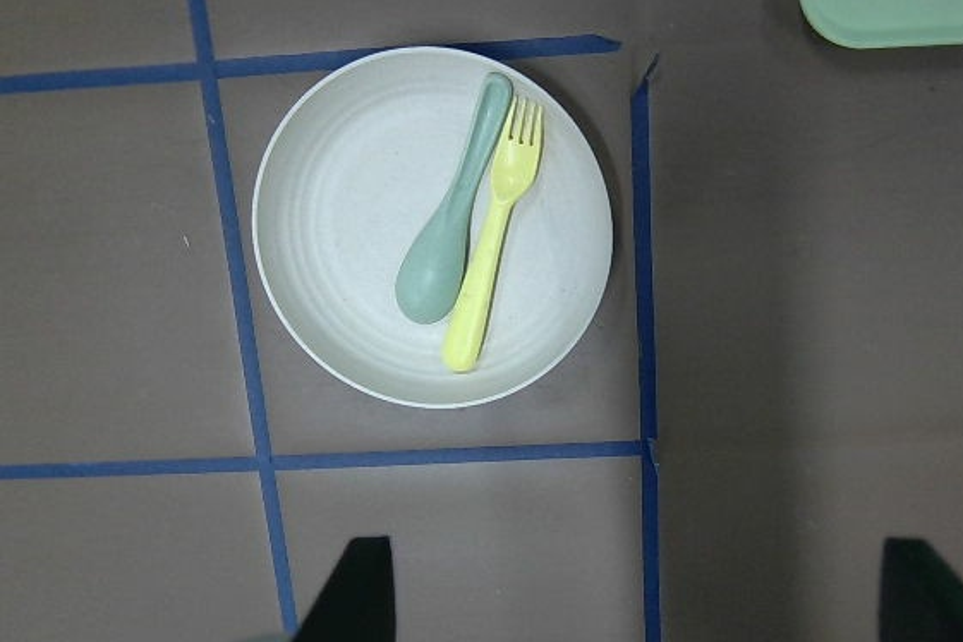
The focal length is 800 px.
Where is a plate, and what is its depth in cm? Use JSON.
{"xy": [335, 258], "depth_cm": 47.0}
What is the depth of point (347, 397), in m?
0.496
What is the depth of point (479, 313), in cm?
46.3
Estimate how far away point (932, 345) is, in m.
0.474
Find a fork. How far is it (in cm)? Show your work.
Location: (488, 251)
Endpoints: (458, 371), (532, 102)
Apparent span = √((532 − 458)² + (371 − 102)²) = 279 px
True span ≈ 16.0 cm
Distance = focal length × true span / apparent span = 800 × 16.0 / 279 = 45.9 cm
